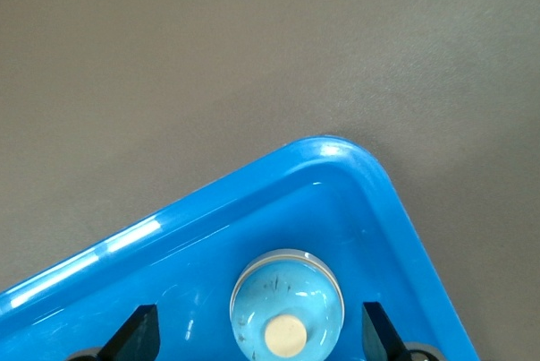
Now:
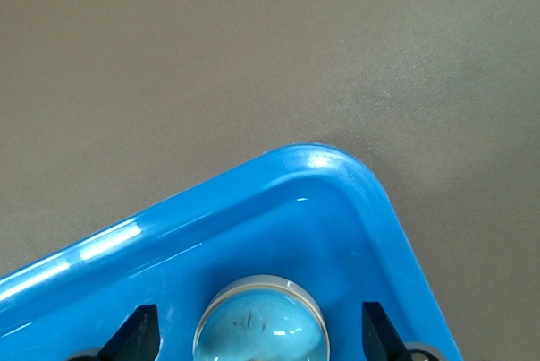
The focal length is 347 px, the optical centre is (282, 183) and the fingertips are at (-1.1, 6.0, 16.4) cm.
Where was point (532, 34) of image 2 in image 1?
[517, 30]
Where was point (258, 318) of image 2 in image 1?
[284, 282]
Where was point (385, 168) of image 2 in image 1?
[388, 154]
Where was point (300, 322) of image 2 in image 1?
[319, 285]
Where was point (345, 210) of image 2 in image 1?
[354, 191]
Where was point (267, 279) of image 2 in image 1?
[289, 252]
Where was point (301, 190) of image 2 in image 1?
[316, 175]
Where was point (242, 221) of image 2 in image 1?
[266, 204]
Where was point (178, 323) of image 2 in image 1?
[215, 291]
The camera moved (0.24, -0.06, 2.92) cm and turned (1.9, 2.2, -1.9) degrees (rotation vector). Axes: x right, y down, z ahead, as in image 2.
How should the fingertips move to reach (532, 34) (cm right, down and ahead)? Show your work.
Match in image 1: (517, 30)
Lens distortion: small
Without the rotation = (517, 30) rotated by (-1.9, -2.2, 1.9) degrees = (500, 54)
Shift in x = 500 - 532 = -32 px
Pixels from centre = 500 - 282 = 218 px
Depth = (focal length · move right - pixels from centre · move ahead) / shift = (347 · 0.24 - 218 · 2.92) / (-32) = (83.28 - 636.56) / (-32) = -553.28 / (-32) = 17.3 cm
Right of the camera ≈ 12.6 cm
Down from the camera ≈ -7.5 cm
From the fingertips = (right, down, depth) - fingertips = (12.6, -7.5, 17.3) - (-1.1, 6.0, 16.4) = (13.7, -13.5, 0.9) cm
Between the fingers? no
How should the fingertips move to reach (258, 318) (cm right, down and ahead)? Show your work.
Match in image 1: (284, 282)
Lens distortion: small
Without the rotation = (284, 282) rotated by (-1.9, -2.2, 1.9) degrees = (267, 294)
Shift in y = 294 - 318 = -24 px
Pixels from centre = 294 - 183 = 111 px
Depth = (focal length · move down - pixels from centre · move ahead) / shift = (347 · (-0.06) - 111 · 2.92) / (-24) = (-20.82 - 324.12) / (-24) = -344.94 / (-24) = 14.4 cm
Right of the camera = (x - centre x) · depth / focal length = (258 - 282) · 14.4 / 347 = -1.0 cm
Down from the camera = (y - centre y) · depth / focal length = (318 - 183) · 14.4 / 347 = 5.6 cm
From the fingertips = (right, down, depth) - fingertips = (-1.0, 5.6, 14.4) - (-1.1, 6.0, 16.4) = (0.1, -0.4, -2.0) cm
Between the fingers? yes
